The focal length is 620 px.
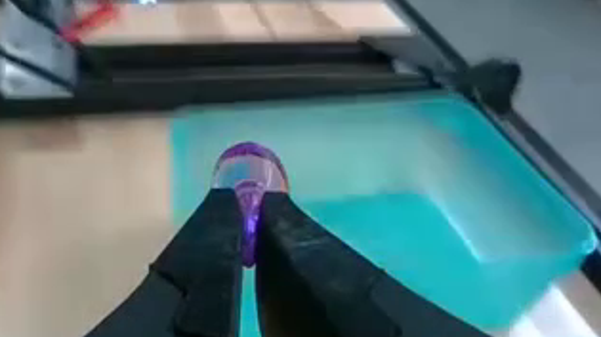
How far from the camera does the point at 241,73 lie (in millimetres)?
475

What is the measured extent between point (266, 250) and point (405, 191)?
338mm

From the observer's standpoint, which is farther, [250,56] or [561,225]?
[250,56]

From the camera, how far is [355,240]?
14.91 inches

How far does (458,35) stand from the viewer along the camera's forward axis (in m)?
2.59

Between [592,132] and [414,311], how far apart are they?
2311 millimetres

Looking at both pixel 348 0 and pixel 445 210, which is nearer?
pixel 445 210

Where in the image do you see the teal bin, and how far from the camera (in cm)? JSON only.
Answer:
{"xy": [434, 212], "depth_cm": 41.2}

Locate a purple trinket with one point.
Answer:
(247,176)

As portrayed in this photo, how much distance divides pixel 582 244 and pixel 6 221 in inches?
11.54

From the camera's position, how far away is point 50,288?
0.30 metres

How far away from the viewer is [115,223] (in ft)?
1.14

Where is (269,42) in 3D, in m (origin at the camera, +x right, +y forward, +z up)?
(-0.026, 0.507, 0.104)

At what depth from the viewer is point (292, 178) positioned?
0.39 m

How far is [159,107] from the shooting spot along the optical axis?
17.22 inches

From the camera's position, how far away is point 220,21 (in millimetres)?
564

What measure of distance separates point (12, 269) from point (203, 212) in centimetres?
25.7

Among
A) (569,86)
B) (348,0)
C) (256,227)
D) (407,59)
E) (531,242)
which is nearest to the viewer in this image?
(256,227)

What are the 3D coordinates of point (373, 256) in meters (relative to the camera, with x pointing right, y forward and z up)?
(0.040, 0.372, -0.050)
